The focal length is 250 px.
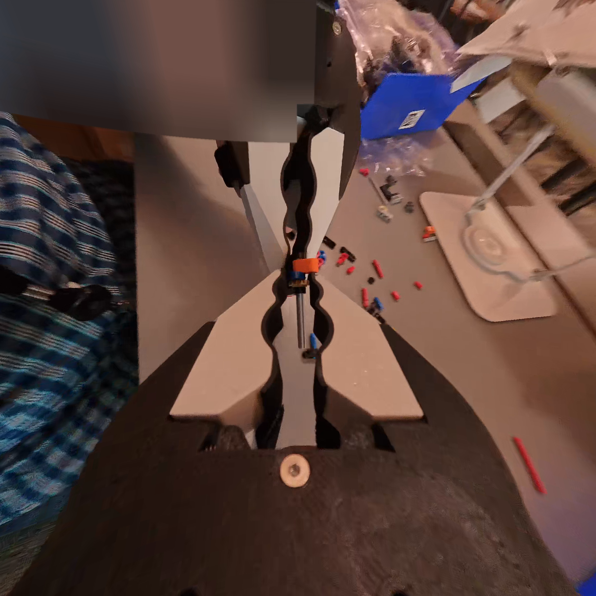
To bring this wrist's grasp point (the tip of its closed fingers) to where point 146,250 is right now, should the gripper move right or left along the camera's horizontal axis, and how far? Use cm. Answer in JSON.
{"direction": "left", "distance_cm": 14.5}

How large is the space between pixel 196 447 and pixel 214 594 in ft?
0.082

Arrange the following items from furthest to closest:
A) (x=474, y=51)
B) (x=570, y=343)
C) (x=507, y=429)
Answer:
1. (x=570, y=343)
2. (x=474, y=51)
3. (x=507, y=429)

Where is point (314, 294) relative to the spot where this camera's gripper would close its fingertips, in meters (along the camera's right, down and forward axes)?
(0.008, 0.013, -0.030)

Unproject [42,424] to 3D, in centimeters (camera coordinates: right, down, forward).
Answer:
(-23.7, 11.7, 23.3)

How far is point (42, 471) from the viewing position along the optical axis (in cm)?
23.3

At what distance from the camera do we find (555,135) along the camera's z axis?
2763mm

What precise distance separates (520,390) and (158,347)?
0.385m

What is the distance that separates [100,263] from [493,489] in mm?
303

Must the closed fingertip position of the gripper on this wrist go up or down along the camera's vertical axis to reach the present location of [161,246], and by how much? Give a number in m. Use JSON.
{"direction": "up", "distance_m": 0.036}

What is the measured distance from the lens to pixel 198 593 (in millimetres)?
37

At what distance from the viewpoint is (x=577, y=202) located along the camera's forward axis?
59.20 inches

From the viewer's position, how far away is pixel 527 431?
0.267 metres

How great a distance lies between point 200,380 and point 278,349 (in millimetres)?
162

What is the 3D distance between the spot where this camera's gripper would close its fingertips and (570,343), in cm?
43.3

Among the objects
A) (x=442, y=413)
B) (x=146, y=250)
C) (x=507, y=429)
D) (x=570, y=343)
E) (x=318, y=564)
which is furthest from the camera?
(x=570, y=343)

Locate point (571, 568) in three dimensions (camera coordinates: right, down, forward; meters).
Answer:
(0.239, 0.236, 0.218)

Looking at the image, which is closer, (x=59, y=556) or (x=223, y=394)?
(x=59, y=556)

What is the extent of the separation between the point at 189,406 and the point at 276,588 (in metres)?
0.041

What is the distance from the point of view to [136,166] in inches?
10.91

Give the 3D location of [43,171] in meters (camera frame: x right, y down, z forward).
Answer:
(-0.200, -0.100, 0.197)

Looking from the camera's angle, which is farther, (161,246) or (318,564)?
(161,246)

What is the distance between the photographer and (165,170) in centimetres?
28.6

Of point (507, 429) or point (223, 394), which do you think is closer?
point (223, 394)

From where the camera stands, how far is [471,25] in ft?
5.582

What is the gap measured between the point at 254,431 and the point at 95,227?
0.777 feet

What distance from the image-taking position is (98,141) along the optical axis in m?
0.589
